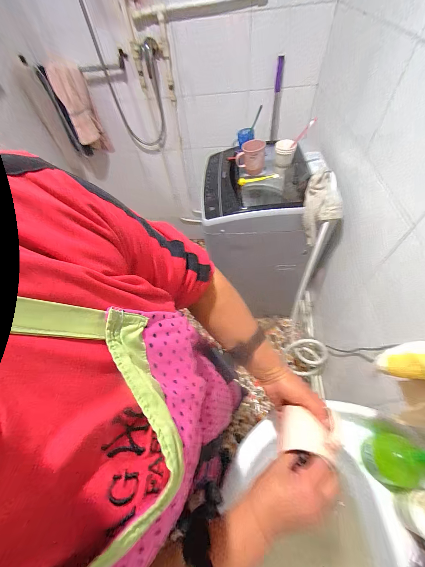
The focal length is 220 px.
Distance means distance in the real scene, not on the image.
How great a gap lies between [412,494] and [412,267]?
493mm

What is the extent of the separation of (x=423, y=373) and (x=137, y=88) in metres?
1.378

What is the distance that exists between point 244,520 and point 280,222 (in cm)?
77.1

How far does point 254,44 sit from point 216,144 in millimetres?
427

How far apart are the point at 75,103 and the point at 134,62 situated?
34.2cm

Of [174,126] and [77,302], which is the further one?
[174,126]

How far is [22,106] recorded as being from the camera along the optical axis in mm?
1081

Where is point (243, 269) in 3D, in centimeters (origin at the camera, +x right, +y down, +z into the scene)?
(14.8, -6.7, 104.7)

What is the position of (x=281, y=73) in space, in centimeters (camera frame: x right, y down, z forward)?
(32.4, -98.6, 104.2)

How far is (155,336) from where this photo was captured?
0.224 metres

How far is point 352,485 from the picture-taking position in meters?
0.527

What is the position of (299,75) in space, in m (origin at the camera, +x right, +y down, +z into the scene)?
(0.404, -0.966, 1.034)

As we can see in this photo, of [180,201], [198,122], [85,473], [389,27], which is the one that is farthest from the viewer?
[180,201]

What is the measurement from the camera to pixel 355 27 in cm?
87.4

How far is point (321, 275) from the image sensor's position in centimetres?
108.9

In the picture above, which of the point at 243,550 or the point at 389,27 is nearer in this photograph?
the point at 243,550

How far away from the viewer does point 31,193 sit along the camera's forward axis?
166 mm

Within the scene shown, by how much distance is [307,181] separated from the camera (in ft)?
2.506

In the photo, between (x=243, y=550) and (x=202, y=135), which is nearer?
(x=243, y=550)

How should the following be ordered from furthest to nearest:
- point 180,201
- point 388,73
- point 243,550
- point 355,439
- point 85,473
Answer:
point 180,201, point 388,73, point 355,439, point 243,550, point 85,473

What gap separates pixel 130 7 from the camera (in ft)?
2.536

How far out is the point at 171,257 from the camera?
0.982ft

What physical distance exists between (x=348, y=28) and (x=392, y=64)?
0.766 feet
